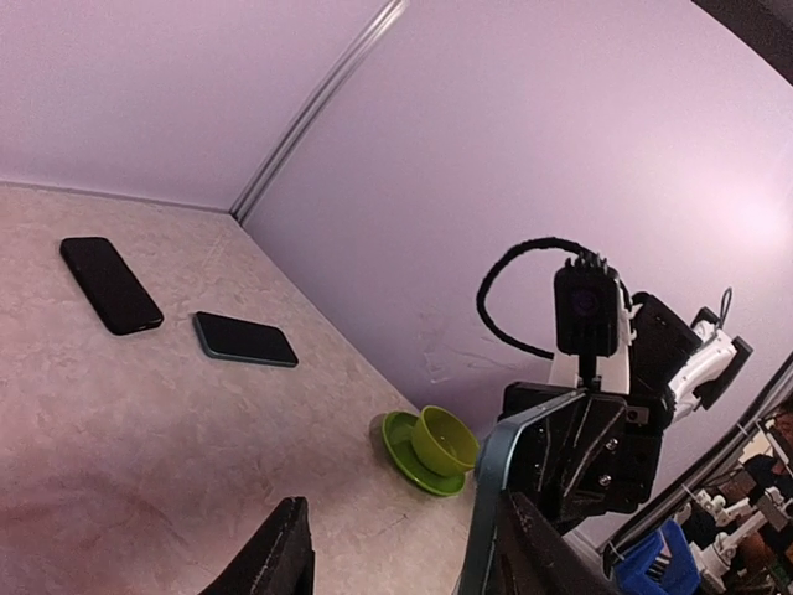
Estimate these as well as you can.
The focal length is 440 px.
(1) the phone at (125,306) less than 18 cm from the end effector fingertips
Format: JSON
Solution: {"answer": false}
